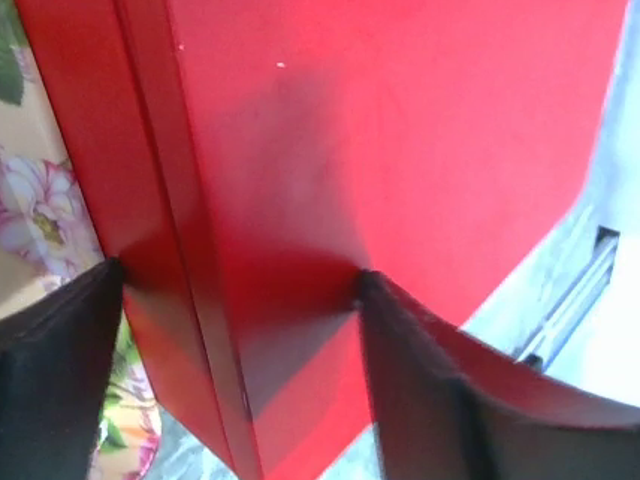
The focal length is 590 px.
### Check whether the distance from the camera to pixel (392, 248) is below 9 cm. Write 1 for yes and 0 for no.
0

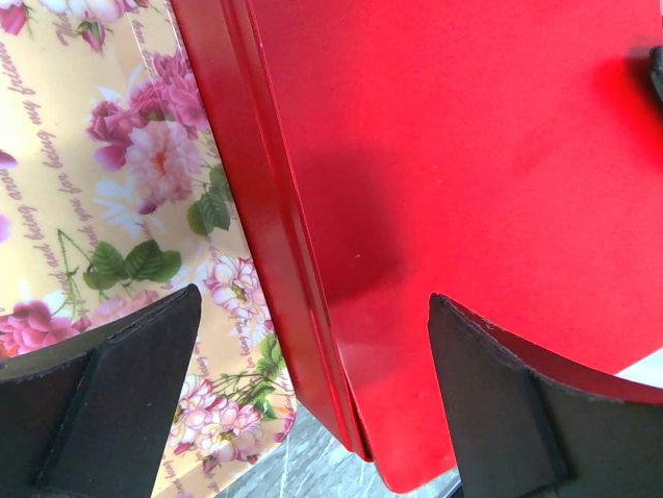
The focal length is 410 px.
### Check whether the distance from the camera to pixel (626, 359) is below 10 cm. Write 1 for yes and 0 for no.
0

